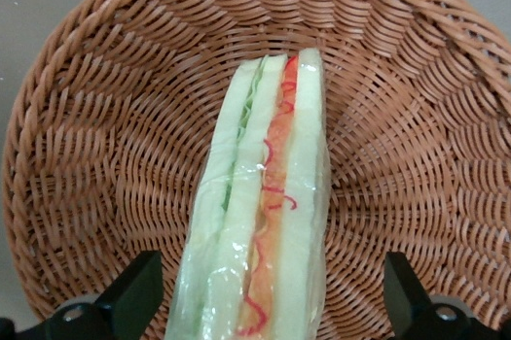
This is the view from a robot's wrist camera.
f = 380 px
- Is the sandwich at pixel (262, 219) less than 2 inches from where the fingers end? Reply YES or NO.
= YES
